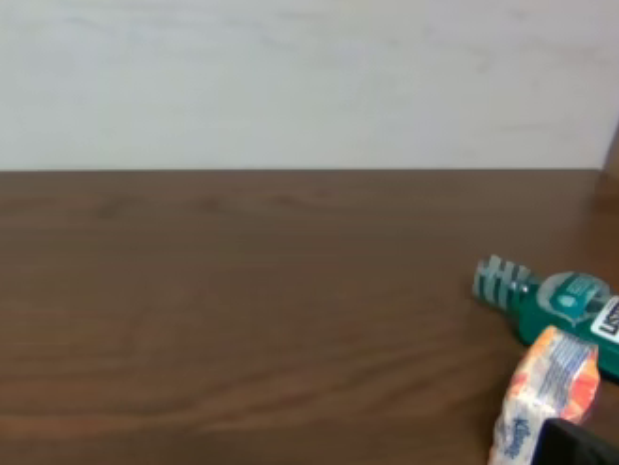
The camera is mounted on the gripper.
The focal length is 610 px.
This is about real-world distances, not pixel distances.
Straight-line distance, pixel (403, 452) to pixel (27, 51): 17.6 in.
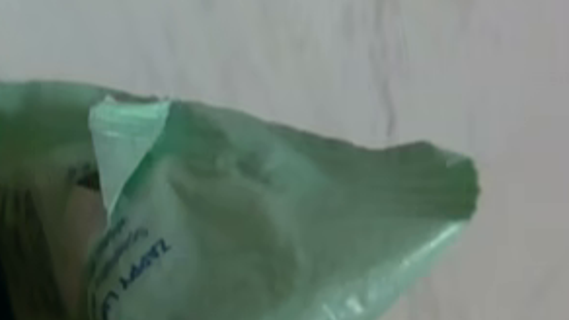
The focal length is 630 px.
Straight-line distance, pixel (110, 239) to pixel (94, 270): 0.2 in.
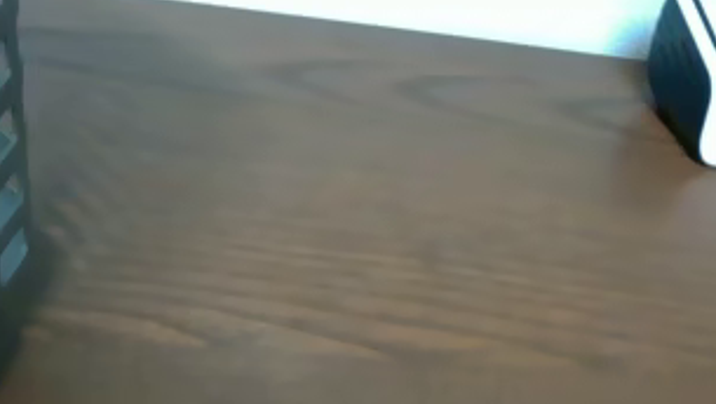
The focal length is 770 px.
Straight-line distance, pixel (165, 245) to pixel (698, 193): 12.6 in.
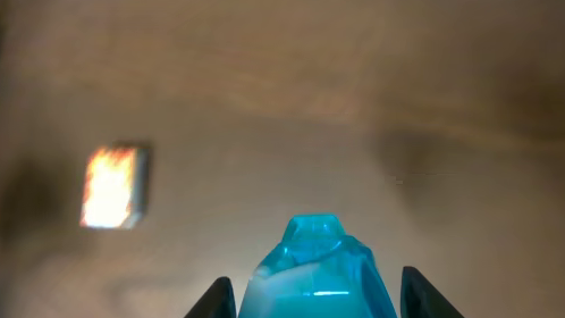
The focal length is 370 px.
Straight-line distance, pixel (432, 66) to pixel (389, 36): 2.1 in.
